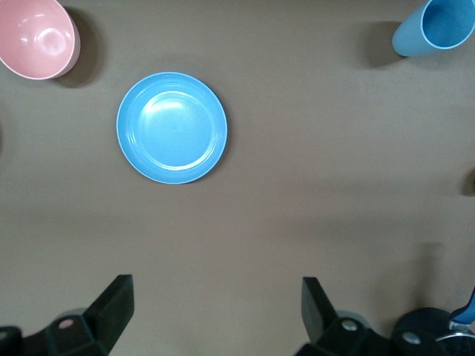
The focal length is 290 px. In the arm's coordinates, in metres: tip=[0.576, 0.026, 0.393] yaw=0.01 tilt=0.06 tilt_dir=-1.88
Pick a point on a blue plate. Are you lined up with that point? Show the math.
Blue plate: pixel (172, 126)
Going straight down, the gripper lands at: (235, 175)
Offset right in the picture: about -0.115 m
Offset up in the picture: about 0.095 m
Picture right, in the arm's axes = (cos(yaw), sin(yaw)) = (cos(0.01), sin(0.01)) = (1.000, 0.010)
Picture up, in the arm's axes = (-sin(yaw), cos(yaw)) = (-0.010, 1.000)
Move = offset right * picture right + offset up * picture up = -0.115 * (1.000, 0.010) + 0.095 * (-0.010, 1.000) = (-0.116, 0.094) m
New position = tip + move = (0.576, 0.026) + (-0.116, 0.094) = (0.460, 0.120) m
Distance to move = sqrt((-0.116)^2 + 0.094^2) = 0.149 m
Lined up (within 0.02 m)? 0.149 >= 0.02, so no
